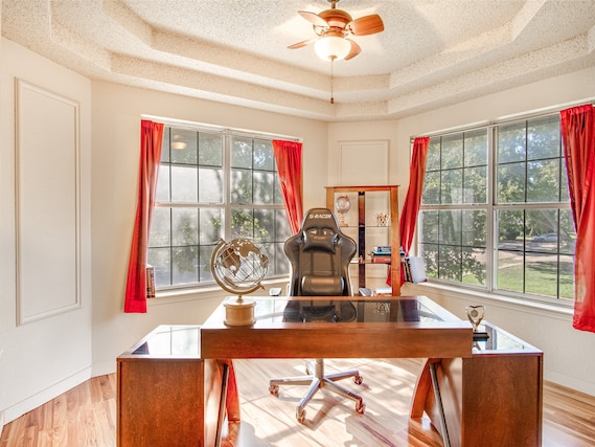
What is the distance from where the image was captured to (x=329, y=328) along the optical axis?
1.69 metres

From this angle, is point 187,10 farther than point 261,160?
No

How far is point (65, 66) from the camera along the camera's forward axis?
9.39 feet

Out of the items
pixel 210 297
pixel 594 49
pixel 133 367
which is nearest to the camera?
pixel 133 367

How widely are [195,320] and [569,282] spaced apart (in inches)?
139

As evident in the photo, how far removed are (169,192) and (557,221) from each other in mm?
3669

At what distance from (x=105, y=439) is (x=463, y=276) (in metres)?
3.45

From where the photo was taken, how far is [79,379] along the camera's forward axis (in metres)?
2.99

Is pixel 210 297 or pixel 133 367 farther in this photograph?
pixel 210 297

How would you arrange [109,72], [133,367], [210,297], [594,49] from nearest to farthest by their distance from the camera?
[133,367] < [594,49] < [109,72] < [210,297]

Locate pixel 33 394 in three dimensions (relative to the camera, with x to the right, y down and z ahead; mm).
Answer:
(-1937, 1255, 2621)

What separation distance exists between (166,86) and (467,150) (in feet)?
10.2

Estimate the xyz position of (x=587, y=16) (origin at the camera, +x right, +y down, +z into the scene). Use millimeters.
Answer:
(1936, -1383, 2256)

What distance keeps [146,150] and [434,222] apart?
10.4 feet

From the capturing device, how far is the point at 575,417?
2.34 m

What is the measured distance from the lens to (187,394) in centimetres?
172

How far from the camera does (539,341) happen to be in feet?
9.78

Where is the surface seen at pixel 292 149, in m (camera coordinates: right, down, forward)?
(-0.06, -0.89, 4.17)

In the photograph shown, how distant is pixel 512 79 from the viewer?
2.98 metres

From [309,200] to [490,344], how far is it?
2.78m

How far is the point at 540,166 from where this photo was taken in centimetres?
310

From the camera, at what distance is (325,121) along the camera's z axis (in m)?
4.41

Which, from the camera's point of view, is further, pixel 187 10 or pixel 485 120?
pixel 485 120
